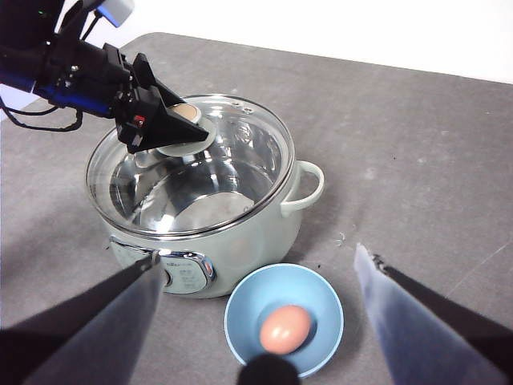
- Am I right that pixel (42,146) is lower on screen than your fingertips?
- No
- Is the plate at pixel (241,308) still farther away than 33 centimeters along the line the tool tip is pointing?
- No
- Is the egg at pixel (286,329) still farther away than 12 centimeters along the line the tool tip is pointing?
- Yes
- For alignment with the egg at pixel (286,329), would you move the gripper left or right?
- Right
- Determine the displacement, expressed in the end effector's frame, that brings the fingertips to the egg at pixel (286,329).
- Right by 0.025 meters, down by 0.195 meters, forward by 0.182 meters
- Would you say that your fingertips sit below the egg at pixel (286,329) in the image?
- No
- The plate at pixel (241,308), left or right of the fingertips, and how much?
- Left by 0.023 meters
